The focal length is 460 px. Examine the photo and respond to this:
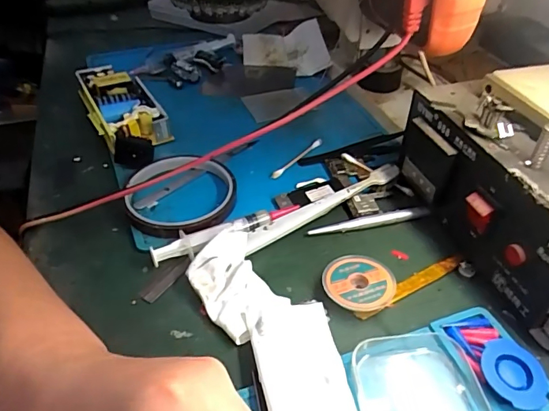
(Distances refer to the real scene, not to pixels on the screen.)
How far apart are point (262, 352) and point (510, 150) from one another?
7.40 inches

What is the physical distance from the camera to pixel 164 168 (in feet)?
1.234

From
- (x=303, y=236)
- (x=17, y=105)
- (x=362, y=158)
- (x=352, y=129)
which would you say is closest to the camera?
(x=303, y=236)

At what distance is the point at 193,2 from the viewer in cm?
34.7

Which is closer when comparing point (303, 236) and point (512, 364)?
point (512, 364)

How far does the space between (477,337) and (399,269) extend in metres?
0.070

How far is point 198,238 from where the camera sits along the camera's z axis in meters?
0.318

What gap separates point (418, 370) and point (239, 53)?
16.59 inches

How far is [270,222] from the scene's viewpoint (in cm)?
33.3

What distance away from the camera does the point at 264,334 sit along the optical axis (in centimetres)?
26.4

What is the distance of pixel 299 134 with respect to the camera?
42.9 cm

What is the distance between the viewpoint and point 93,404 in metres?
0.169

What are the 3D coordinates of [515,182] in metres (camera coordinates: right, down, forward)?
(0.135, -0.013, 0.254)

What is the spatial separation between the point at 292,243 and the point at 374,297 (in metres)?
0.075

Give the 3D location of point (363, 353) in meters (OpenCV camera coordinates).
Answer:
(0.051, 0.085, 0.261)

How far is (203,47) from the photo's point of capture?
0.545 metres

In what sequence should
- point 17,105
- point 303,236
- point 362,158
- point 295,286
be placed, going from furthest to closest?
point 17,105, point 362,158, point 303,236, point 295,286

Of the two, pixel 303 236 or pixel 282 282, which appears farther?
pixel 303 236

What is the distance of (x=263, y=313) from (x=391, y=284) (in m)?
0.086

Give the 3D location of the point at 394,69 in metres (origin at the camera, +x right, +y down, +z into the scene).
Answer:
(0.120, -0.136, 0.455)

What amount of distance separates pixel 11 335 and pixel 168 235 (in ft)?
0.431

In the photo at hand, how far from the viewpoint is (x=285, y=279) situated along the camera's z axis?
0.305m
